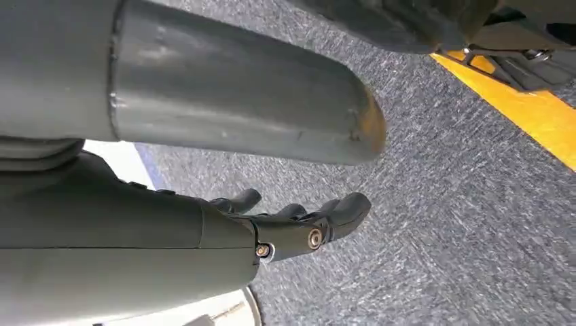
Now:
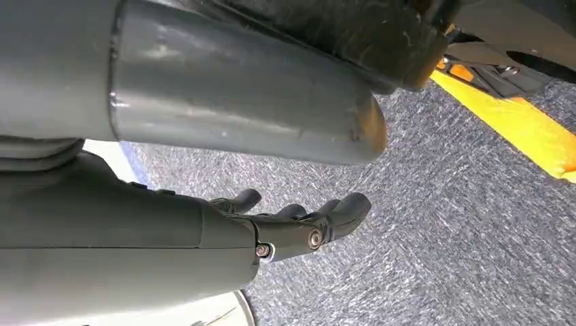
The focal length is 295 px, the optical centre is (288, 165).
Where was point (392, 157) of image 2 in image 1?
[406, 152]
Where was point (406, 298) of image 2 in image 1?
[417, 298]
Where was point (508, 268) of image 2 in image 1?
[527, 270]
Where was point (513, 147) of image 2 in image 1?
[535, 143]
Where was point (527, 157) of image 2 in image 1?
[551, 154]
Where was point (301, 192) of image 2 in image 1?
[311, 187]
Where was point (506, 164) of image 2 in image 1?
[527, 161]
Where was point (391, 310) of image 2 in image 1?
[401, 309]
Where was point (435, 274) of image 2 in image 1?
[448, 274]
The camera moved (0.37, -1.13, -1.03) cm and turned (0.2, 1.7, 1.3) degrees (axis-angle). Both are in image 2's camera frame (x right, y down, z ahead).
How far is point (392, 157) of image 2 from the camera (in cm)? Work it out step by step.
In image 1: (406, 152)
Lens distortion: small
Without the rotation = (406, 152) rotated by (-0.2, -1.7, -1.3) degrees = (396, 151)
Disparity in y = 151 - 157 = -6 px, too small to triangulate
Estimated depth ≈ 57.8 cm
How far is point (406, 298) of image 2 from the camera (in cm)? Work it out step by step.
In image 1: (417, 298)
Lens distortion: small
Without the rotation = (417, 298) rotated by (-0.2, -1.7, -1.3) degrees = (410, 295)
Disparity in x = 410 - 406 = 4 px, too small to triangulate
Estimated depth ≈ 59.6 cm
